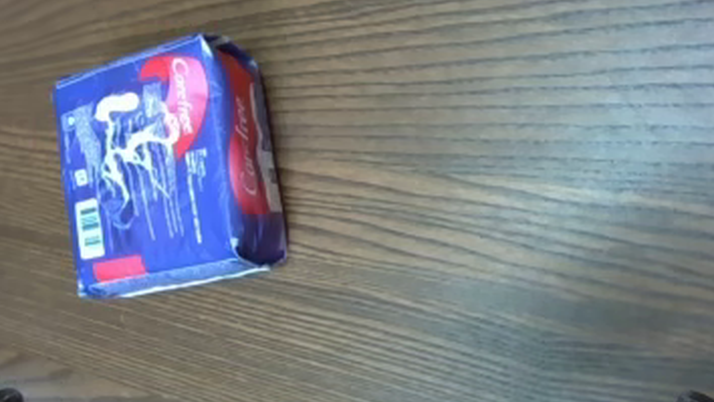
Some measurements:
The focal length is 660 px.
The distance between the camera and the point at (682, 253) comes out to 0.307 m.
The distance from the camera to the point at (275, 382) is 0.392 m.
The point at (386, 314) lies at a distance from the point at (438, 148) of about 0.096 m.
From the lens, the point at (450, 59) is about 0.349 m away.
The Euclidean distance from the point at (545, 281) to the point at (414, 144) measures 0.099 m.
